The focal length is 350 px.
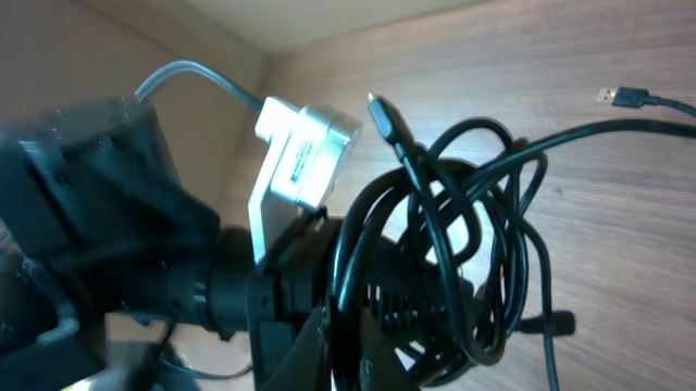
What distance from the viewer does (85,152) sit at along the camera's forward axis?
143mm

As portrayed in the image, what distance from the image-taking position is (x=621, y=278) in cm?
30.5

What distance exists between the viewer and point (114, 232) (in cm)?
16.3

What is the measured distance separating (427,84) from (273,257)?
0.43 metres

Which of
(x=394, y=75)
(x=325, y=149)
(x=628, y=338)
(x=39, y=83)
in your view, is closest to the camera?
(x=325, y=149)

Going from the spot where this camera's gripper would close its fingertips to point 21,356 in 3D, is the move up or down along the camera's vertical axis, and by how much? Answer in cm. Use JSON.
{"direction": "down", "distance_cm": 3.6}

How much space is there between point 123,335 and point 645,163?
38.67 inches

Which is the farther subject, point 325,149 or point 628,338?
point 628,338

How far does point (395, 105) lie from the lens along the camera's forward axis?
1.806 feet

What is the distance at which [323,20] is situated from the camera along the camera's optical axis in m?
0.67

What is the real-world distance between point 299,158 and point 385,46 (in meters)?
0.52

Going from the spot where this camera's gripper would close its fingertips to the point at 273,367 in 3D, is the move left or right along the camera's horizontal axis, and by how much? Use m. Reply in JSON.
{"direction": "left", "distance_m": 0.029}

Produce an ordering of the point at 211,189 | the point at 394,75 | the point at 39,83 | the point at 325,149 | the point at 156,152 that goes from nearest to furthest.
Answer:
the point at 325,149 < the point at 156,152 < the point at 394,75 < the point at 39,83 < the point at 211,189

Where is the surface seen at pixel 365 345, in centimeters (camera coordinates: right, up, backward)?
(0.4, -3.0, -6.9)

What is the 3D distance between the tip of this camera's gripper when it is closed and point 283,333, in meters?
0.06

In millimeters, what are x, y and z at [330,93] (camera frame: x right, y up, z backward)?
(-28, 196, -684)

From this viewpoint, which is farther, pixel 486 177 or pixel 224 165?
pixel 224 165

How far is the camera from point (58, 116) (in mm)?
157

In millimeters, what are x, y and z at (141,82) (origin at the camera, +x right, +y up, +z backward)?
(-438, 245, -757)

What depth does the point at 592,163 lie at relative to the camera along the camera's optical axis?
1.122ft

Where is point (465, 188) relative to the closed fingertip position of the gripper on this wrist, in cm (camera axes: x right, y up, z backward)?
(5.1, 3.8, -5.3)

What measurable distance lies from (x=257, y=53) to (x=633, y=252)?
86.5cm

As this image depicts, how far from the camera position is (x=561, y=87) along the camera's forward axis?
1.247 feet

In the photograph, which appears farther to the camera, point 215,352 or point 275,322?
point 215,352

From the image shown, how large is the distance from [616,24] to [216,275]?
442 mm

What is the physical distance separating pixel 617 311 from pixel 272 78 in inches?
31.87

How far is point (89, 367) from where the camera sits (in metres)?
0.17
